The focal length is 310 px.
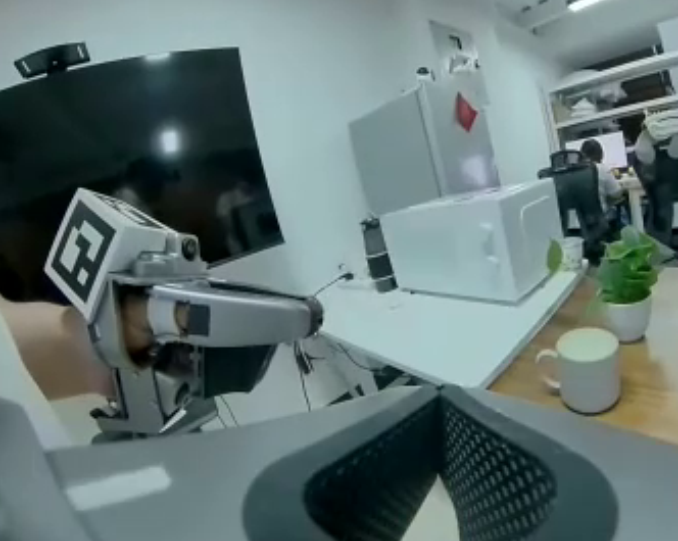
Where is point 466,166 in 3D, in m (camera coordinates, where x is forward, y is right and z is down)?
(1.264, 0.561, -0.479)

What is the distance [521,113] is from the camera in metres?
2.23

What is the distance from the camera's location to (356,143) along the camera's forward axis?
1561 millimetres

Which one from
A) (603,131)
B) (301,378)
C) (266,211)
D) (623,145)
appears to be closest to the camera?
(266,211)

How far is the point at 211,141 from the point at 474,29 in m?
2.20

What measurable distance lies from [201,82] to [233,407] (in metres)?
1.31

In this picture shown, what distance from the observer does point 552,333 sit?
19.89 inches

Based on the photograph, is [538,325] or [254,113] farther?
[254,113]

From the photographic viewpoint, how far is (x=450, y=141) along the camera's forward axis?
1.21m

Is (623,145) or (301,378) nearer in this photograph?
(301,378)

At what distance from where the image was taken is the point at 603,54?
244.1 cm

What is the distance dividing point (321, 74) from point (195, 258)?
1.59m

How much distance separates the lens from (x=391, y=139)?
135.8 centimetres

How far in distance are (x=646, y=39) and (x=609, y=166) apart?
2.41 meters

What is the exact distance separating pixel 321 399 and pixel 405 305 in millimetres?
983

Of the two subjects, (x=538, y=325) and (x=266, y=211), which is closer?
(x=538, y=325)

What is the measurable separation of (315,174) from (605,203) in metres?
2.06

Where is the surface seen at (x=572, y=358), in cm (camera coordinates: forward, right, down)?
(30.2, 27.9, 11.9)

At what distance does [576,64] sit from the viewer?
9.060 feet

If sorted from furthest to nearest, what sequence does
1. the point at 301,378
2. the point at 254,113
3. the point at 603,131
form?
the point at 603,131 > the point at 301,378 > the point at 254,113

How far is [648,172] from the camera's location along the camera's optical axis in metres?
1.06

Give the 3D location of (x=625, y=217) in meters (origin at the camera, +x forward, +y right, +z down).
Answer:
(1.768, 2.305, -0.413)

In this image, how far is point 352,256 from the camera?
1621 millimetres
